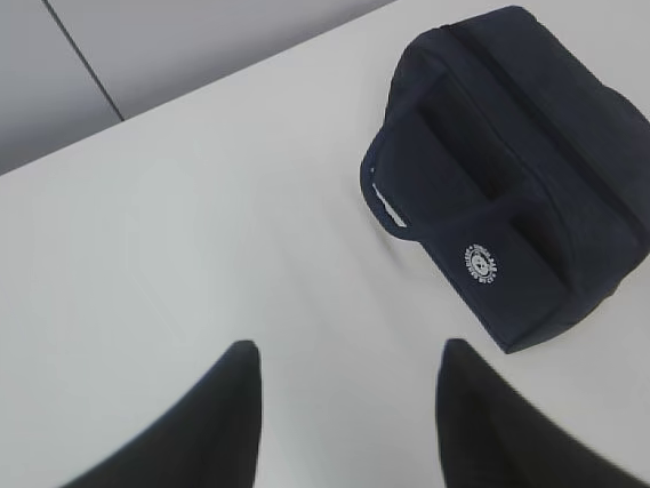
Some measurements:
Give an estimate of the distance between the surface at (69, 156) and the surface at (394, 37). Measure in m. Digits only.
0.395
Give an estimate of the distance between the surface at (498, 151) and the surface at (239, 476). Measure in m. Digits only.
0.316
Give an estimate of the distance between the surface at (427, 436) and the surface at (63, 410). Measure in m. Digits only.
0.320
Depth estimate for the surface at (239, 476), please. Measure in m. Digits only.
0.101
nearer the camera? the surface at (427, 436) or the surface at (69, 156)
surface at (427, 436)
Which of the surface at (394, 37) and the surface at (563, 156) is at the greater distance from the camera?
surface at (394, 37)
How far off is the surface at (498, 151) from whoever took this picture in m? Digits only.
0.370
